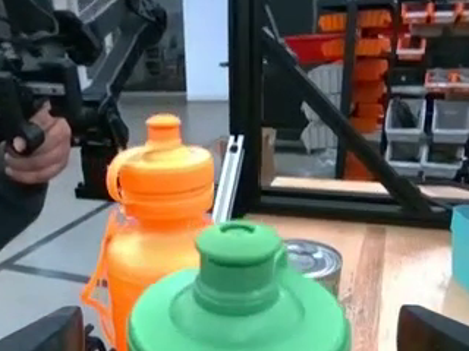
What is the lateral distance, with direction, from the gripper tips to the upright green bottle located at column 233, row 344?
=> Left: 0.3 cm.
What depth does the camera see the upright green bottle located at column 233, row 344 at?
[a] 5.9 cm [b] 3.9 cm [c] 8.9 cm [d] 2.6 cm
=> c
